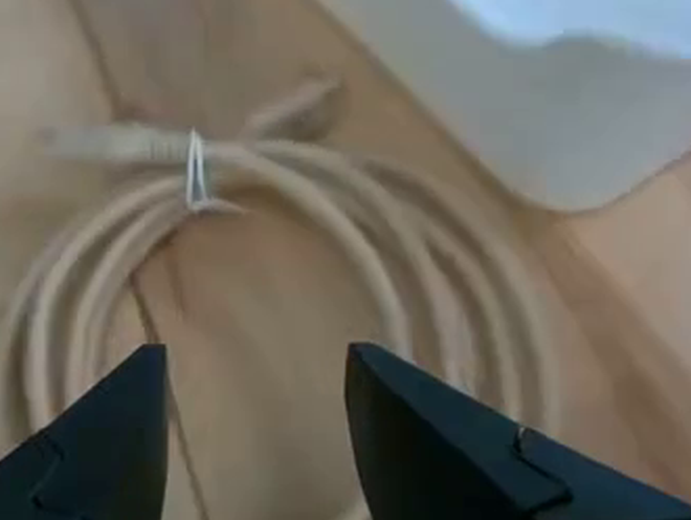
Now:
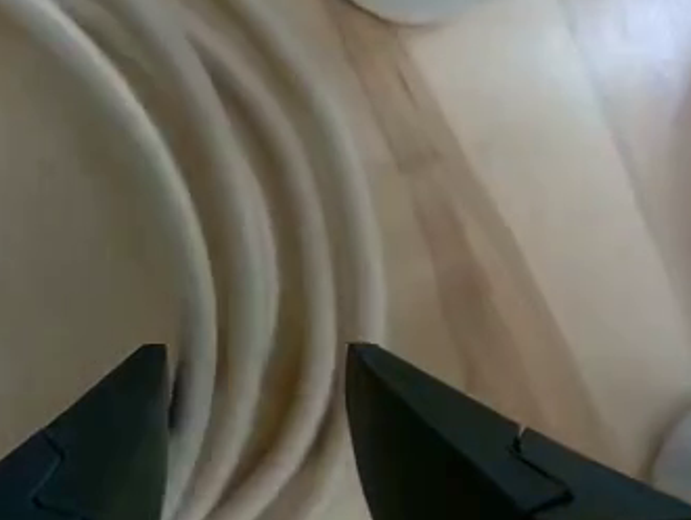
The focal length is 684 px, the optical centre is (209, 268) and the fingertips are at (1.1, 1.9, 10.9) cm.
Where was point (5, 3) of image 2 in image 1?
[301, 201]
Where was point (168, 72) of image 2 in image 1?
[400, 246]
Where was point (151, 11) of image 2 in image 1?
[391, 210]
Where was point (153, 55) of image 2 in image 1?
[392, 234]
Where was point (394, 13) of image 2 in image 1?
[555, 205]
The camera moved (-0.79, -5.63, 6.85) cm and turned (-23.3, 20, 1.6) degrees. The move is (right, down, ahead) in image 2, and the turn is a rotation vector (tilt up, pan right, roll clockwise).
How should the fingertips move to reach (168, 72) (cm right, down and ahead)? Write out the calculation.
Same point in image 1: (400, 246)
Lens distortion: small
Corrected for the turn = (400, 246) rotated by (23.3, -20, -1.6) degrees = (155, -52)
Shift in y = -52 - 72 = -124 px
Pixels from centre = -52 - 268 = -320 px
Depth = (focal length * move down - pixels from centre * move ahead) / shift = (684 * (-5.63) - (-320) * 6.85) / (-124) = (-3850.92 - (-2192)) / (-124) = -1658.92 / (-124) = 13.4 cm
Right of the camera = (x - centre x) * depth / focal length = (168 - 209) * 13.4 / 684 = -0.8 cm
Down from the camera = (y - centre y) * depth / focal length = (72 - 268) * 13.4 / 684 = -3.8 cm
Offset = (right, down, depth) - fingertips = (-0.8, -3.8, 13.4) - (1.1, 1.9, 10.9) = (-1.9, -5.7, 2.5) cm
Is that point where the fingertips would close? no
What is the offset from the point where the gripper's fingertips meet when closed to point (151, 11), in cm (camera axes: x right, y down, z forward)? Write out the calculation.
Same point in image 1: (391, 210)
Lens distortion: small
Corrected for the turn = (391, 210) rotated by (23.3, -20, -1.6) degrees = (146, -96)
Shift in y = -96 - 11 = -107 px
Pixels from centre = -96 - 268 = -364 px
Depth = (focal length * move down - pixels from centre * move ahead) / shift = (684 * (-5.63) - (-364) * 6.85) / (-107) = (-3850.92 - (-2493.4)) / (-107) = -1357.52 / (-107) = 12.7 cm
Right of the camera = (x - centre x) * depth / focal length = (151 - 209) * 12.7 / 684 = -1.1 cm
Down from the camera = (y - centre y) * depth / focal length = (11 - 268) * 12.7 / 684 = -4.8 cm
Offset = (right, down, depth) - fingertips = (-1.1, -4.8, 12.7) - (1.1, 1.9, 10.9) = (-2.2, -6.7, 1.8) cm
Is that point where the fingertips would close? no
